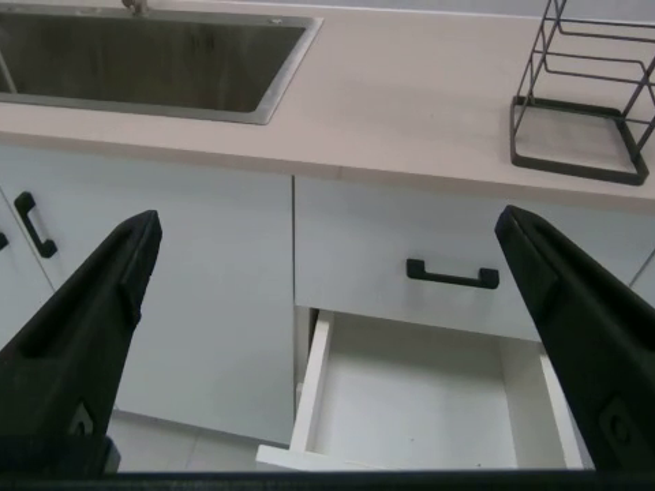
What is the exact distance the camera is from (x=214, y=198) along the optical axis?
49.9 centimetres

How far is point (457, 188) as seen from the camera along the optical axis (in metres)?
0.435

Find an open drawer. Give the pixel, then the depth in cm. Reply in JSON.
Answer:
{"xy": [431, 409], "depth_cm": 68.7}

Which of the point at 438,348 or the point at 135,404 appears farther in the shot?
the point at 135,404

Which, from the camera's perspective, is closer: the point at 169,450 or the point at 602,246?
the point at 602,246

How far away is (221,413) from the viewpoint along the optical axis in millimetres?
823

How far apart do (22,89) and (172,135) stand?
2.233 feet

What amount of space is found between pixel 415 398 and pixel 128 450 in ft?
2.061

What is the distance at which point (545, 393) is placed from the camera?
58.4cm

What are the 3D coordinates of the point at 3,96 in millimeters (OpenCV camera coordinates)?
(-403, -186, 530)

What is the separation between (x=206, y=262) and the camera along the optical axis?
569 mm

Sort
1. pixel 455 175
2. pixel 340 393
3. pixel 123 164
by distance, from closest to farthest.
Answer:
1. pixel 455 175
2. pixel 123 164
3. pixel 340 393

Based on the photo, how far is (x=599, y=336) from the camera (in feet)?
0.300

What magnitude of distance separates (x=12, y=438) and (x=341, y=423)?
648 mm

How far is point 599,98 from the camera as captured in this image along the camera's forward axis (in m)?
0.599

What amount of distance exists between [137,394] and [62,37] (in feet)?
2.306

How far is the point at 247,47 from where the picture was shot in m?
0.798

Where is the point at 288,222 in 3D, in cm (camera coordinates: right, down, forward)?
(-4.6, -2.5, 50.9)
